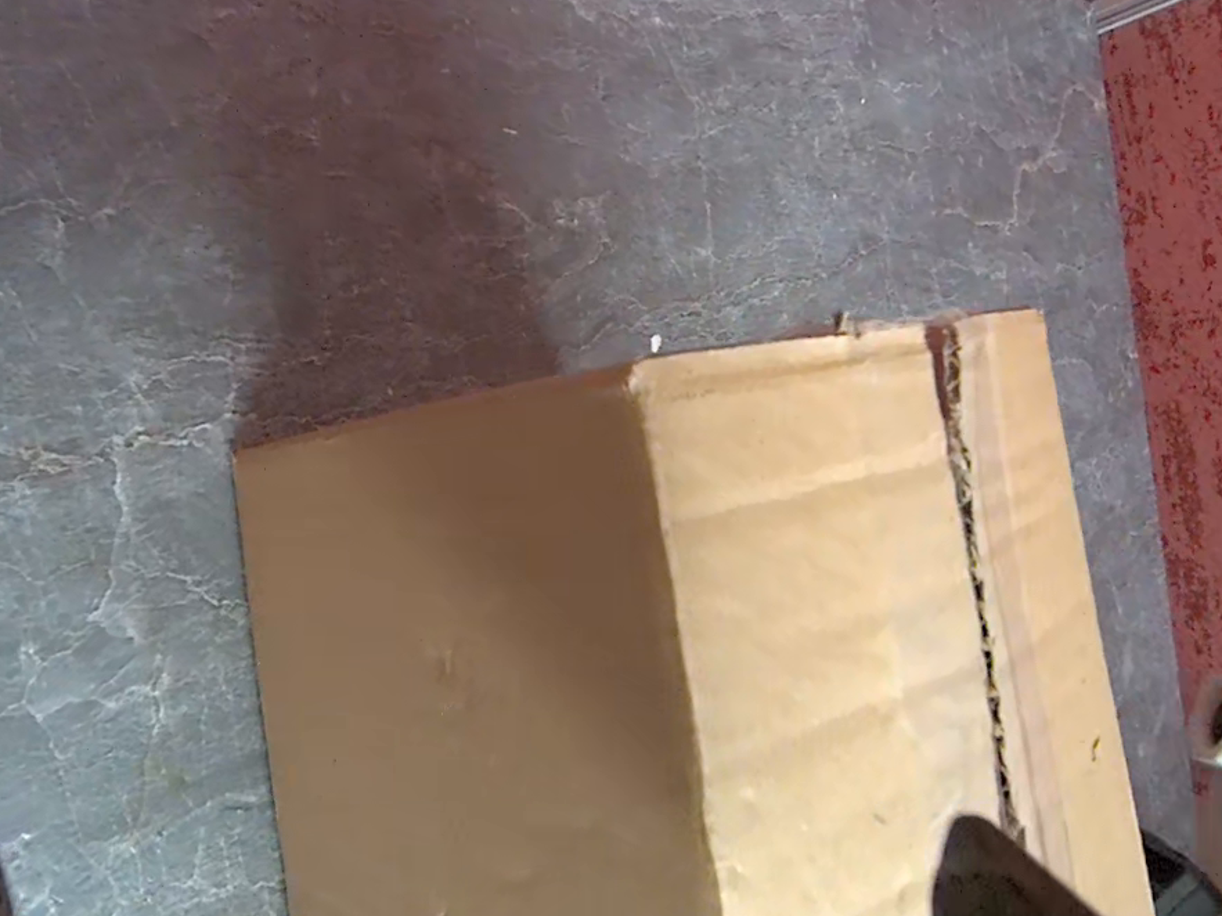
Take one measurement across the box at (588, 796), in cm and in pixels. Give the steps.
Physical span ≈ 19.8 cm
Endpoints: (281, 838), (1115, 726)
Apparent span = √((1115 − 281)² + (838 − 726)²) = 841 px
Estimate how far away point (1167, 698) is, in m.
0.573
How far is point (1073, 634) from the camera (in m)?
0.199
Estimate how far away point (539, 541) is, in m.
0.160
